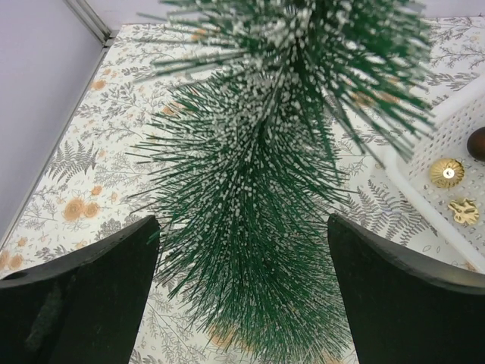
In this photo, which way must the basket at (460, 114) travel vertically to reach the glittery gold bauble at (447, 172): up or down?
down
hand left of the basket at (460, 114)?
Yes
left or right: the glittery gold bauble position relative to gripper in the image?
right
